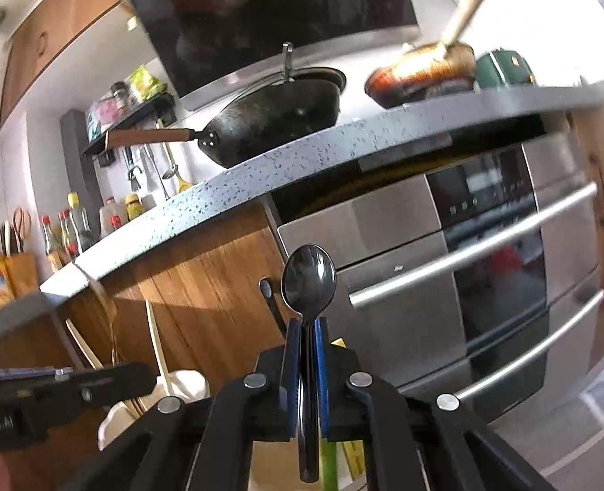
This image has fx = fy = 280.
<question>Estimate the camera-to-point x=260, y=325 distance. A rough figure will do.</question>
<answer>Roughly 35 centimeters.</answer>
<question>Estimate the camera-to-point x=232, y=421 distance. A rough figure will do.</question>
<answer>Roughly 6 centimeters.</answer>
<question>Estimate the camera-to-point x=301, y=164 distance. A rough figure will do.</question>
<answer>Roughly 29 centimeters.</answer>
